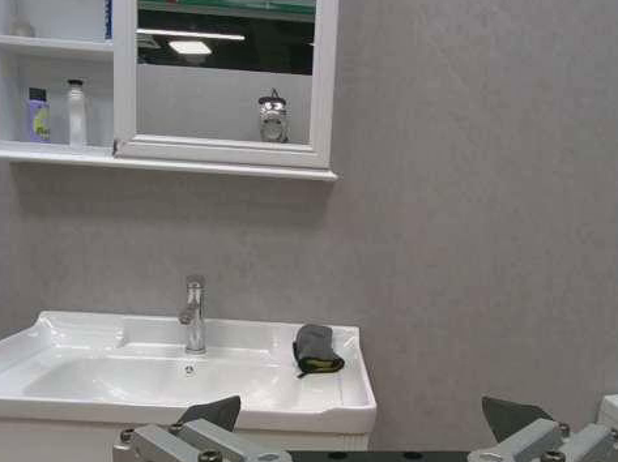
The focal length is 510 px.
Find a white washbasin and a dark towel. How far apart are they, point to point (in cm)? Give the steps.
White washbasin: pixel (4, 381), depth: about 96.0 cm
Dark towel: pixel (315, 349), depth: about 114.1 cm
Gap across the image: about 58.3 cm
Depth gap = 114.1 - 96.0 = 18.1 cm
Distance = sqrt(gap across the image^2 + depth gap^2) = sqrt(58.3^2 + 18.1^2) = 61.0 cm
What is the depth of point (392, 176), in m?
1.20
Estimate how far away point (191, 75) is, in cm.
109.1
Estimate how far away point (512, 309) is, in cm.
125.6
